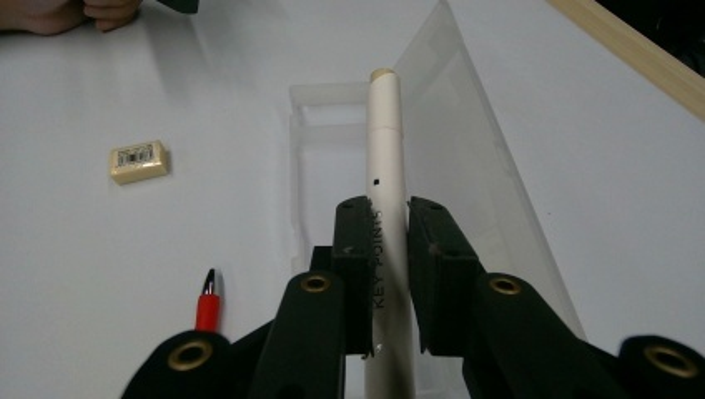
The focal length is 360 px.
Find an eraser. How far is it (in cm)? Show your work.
Location: (138, 162)
Opposite edges: (134, 144), (141, 179)
Size in pixels = sqrt((141 - 134)**2 + (179 - 144)**2) = 36 px
True size ~ 2.4 cm
Distance = focal length * true size / size in pixels = 360 * 2.4 / 36 = 24.0 cm
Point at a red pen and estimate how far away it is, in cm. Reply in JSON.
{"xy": [208, 300], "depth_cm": 19.6}
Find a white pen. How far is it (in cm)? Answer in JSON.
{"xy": [389, 364], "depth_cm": 7.8}
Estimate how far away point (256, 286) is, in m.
0.211
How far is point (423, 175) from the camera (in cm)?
22.1
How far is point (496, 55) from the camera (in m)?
0.329
